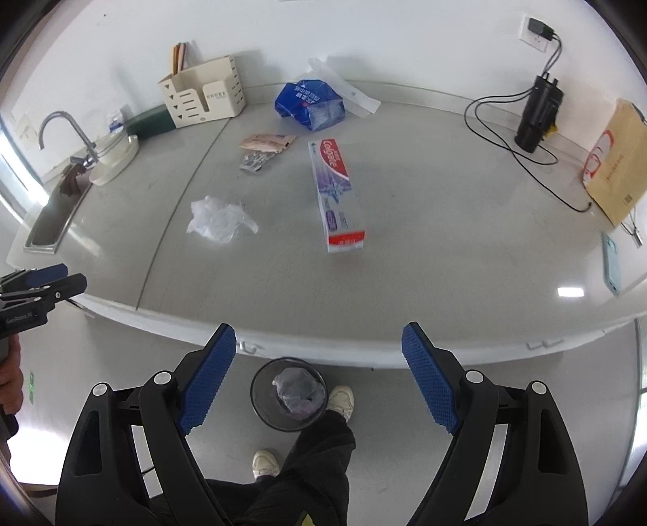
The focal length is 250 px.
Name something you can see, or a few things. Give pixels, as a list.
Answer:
- phone [611, 262]

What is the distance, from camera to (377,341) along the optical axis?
26.9 centimetres

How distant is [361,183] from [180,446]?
0.395m

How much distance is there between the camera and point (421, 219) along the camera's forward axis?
0.343m

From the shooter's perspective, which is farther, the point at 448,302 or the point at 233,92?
the point at 233,92

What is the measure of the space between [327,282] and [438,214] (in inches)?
7.96

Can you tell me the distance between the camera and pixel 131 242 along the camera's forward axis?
14.33 inches

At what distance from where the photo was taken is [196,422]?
2.54 inches

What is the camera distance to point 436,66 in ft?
1.374

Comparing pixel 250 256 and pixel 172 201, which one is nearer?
pixel 250 256

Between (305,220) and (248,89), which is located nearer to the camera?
(305,220)

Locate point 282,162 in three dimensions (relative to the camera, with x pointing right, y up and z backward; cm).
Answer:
(-7.4, 18.5, -42.2)

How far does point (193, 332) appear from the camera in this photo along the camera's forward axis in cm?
29.2

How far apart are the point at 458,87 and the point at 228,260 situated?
0.675 metres

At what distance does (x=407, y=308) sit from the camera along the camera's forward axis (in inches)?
11.16

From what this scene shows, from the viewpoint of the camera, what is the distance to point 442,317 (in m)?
0.275

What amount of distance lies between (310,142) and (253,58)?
35.5 centimetres

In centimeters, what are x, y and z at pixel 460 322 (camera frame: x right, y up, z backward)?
(17.0, -7.2, -27.0)
